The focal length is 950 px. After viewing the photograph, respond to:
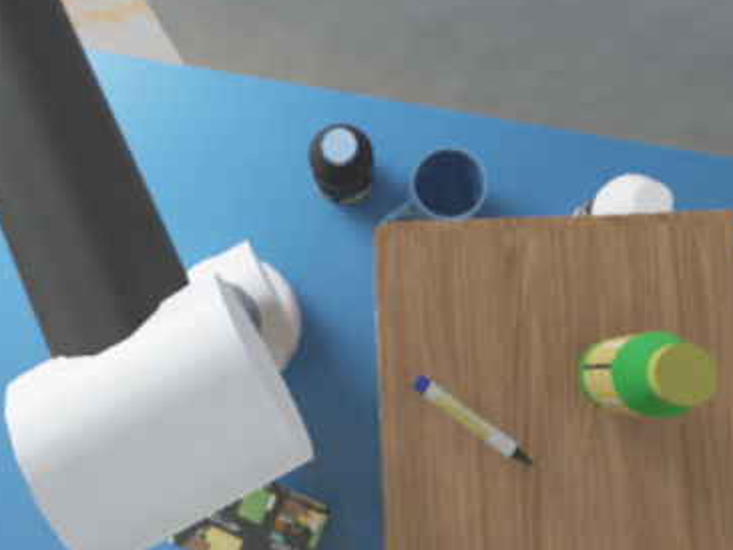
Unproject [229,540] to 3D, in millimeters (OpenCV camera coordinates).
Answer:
(-125, 240, 874)

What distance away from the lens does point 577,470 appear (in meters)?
0.611

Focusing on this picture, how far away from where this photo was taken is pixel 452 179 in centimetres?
96.8

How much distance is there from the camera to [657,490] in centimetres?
60.9

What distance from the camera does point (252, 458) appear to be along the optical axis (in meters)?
0.423

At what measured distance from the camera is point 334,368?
953mm

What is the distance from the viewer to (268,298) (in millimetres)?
813

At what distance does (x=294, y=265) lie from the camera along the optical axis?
96.4cm

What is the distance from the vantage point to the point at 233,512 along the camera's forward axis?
2.877 ft

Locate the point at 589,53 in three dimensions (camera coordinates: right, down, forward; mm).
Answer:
(302, -301, 1285)

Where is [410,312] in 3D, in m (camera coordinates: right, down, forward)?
(0.028, 0.024, 0.622)

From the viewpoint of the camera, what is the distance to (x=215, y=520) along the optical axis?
2.875 ft
